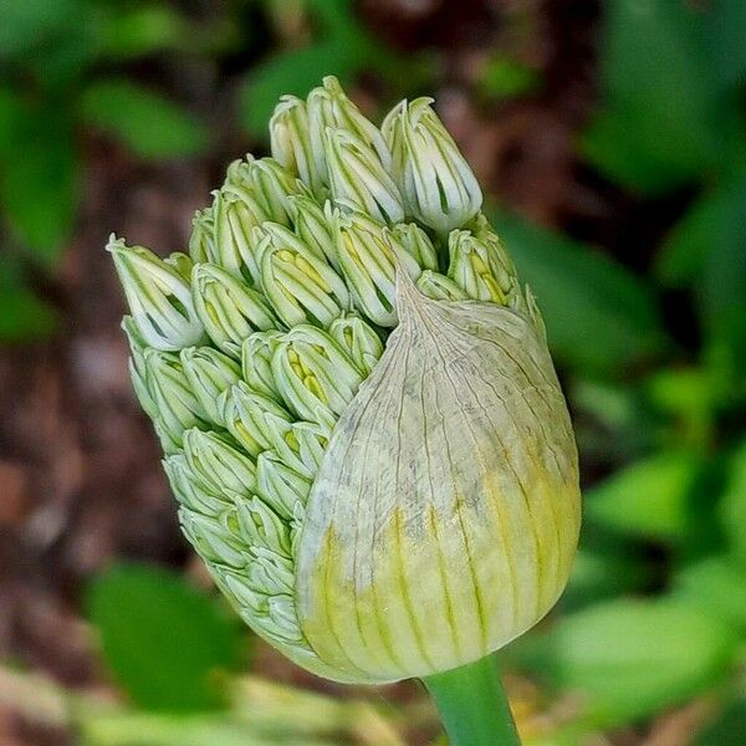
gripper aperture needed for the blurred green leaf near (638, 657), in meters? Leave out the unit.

0.017

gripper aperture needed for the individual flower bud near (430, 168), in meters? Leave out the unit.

0.006

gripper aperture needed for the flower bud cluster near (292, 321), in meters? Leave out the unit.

0.036

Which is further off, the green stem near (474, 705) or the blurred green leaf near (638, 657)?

blurred green leaf

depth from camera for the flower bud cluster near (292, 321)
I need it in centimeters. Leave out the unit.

15.2

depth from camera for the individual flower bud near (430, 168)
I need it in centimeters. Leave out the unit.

15.8

